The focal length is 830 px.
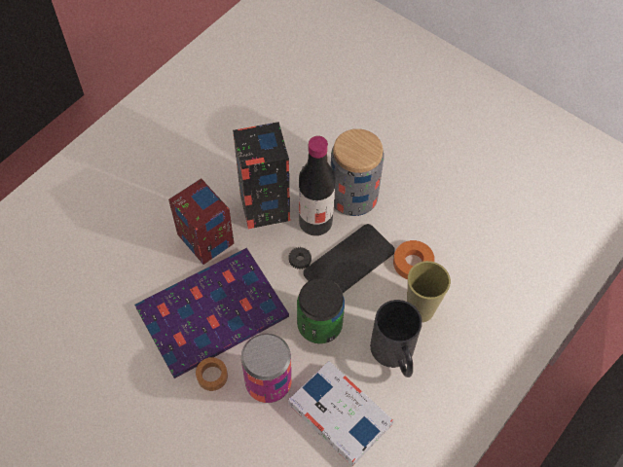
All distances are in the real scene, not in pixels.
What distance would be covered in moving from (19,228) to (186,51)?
0.490m

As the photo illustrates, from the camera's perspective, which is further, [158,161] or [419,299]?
[158,161]

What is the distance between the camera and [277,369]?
121.7 centimetres

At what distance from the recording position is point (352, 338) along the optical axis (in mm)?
1362

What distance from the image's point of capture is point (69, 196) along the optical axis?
149.5 cm

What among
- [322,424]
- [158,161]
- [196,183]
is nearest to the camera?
[322,424]

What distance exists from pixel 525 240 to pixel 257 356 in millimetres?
537

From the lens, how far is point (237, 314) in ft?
4.485

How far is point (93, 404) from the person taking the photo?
130.1 centimetres

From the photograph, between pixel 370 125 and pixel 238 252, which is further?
pixel 370 125

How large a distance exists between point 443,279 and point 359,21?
657 millimetres

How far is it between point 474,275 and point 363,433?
34.7 cm

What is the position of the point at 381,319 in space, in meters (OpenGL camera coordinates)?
(0.111, -0.137, -1.323)

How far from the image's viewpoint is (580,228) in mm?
1473

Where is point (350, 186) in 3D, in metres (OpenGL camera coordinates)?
(0.066, 0.079, -1.393)

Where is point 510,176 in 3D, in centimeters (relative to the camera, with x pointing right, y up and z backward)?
(36.6, 10.5, -152.7)

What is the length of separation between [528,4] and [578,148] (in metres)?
0.285

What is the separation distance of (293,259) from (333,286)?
0.484 ft

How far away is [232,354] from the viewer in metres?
1.345

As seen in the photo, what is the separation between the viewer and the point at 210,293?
138.6cm

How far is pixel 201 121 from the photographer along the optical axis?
1583 millimetres

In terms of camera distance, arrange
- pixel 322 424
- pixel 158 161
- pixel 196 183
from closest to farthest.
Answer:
pixel 322 424 < pixel 196 183 < pixel 158 161
